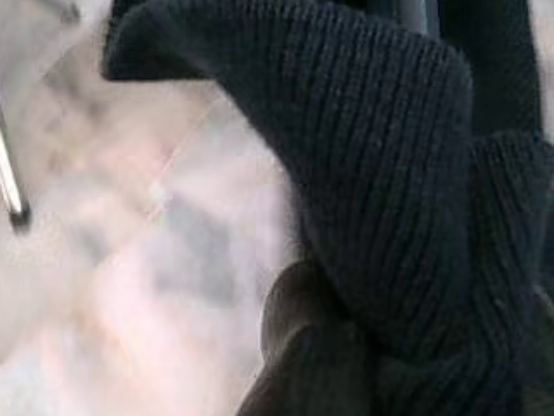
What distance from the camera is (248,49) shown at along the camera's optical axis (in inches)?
2.50

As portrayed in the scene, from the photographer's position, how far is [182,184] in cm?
96.5

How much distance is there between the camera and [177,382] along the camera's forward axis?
796 mm

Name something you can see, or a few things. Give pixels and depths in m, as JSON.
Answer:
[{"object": "ribbed fabric", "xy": [423, 155], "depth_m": 0.060}]

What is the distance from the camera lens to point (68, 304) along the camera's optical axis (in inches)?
34.50

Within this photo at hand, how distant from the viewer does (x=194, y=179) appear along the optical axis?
0.968 m

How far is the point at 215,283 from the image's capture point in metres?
0.865

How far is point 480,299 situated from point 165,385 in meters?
0.775

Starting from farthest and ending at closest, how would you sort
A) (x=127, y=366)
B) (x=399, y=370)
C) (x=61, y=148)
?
(x=61, y=148) → (x=127, y=366) → (x=399, y=370)

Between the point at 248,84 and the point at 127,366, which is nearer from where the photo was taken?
the point at 248,84

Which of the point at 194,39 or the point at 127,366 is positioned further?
the point at 127,366

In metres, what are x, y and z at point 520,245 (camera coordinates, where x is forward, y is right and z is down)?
(0.063, 0.022, 0.003)

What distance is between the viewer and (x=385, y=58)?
0.199 feet

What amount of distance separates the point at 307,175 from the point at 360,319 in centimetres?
1.4

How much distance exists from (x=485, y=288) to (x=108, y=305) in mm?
846

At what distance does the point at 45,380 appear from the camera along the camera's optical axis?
81.9 cm

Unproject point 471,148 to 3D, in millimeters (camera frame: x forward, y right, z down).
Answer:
(66, 19, -6)

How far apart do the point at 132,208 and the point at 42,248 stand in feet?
0.427
